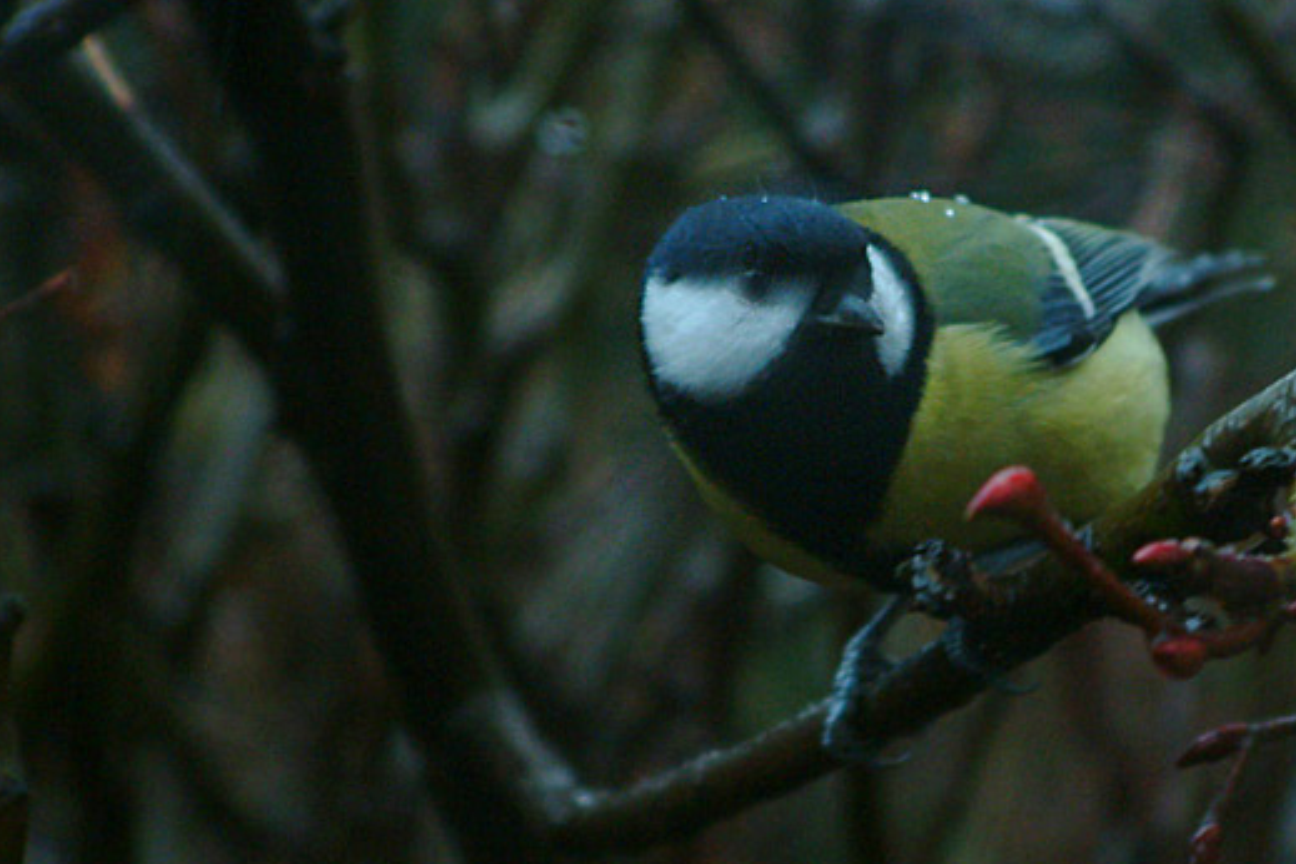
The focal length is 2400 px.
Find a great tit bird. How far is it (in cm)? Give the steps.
Pixel: (905, 370)
Edges: (655, 395), (1249, 280)
Apparent size = √((1249 - 655)² + (395 - 280)²) = 605 px
Actual size ≈ 8.9 cm
Distance from the camera = focal length × actual size / apparent size = 2400 × 8.9 / 605 = 35.3 cm
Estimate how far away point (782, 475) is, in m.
0.34
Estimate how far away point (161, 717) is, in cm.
51.3
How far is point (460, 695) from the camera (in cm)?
40.4
